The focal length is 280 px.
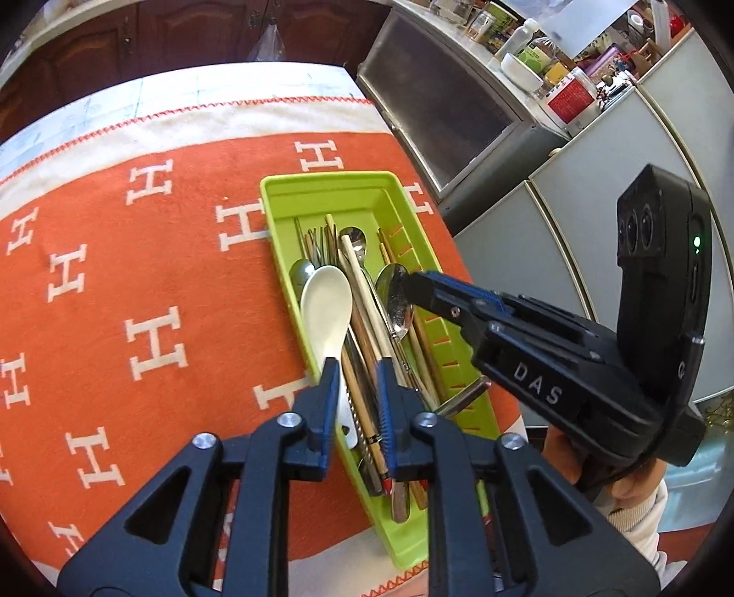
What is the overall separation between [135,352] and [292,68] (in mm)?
432

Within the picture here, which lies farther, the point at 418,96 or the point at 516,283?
the point at 418,96

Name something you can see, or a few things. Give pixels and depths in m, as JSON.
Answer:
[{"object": "orange cloth", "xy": [138, 276], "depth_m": 0.167}]

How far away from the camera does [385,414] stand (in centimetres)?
8.5

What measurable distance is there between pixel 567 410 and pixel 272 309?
0.190m

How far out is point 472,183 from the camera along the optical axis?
1.928ft

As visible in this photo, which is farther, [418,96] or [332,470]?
[418,96]

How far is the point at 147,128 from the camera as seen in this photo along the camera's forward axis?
8.09 inches

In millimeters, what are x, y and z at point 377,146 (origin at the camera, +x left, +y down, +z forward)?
(-21, -172, 311)

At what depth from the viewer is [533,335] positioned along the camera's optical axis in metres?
0.096

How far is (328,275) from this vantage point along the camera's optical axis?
18.6cm

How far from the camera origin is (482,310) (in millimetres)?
116

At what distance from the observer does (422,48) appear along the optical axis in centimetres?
54.3

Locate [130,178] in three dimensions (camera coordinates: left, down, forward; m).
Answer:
(0.215, -0.103, 0.184)

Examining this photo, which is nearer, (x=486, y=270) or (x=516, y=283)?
(x=516, y=283)

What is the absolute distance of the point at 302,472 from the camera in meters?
0.065

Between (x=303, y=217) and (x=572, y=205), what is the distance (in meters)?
0.492

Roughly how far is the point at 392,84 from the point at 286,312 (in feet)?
2.632
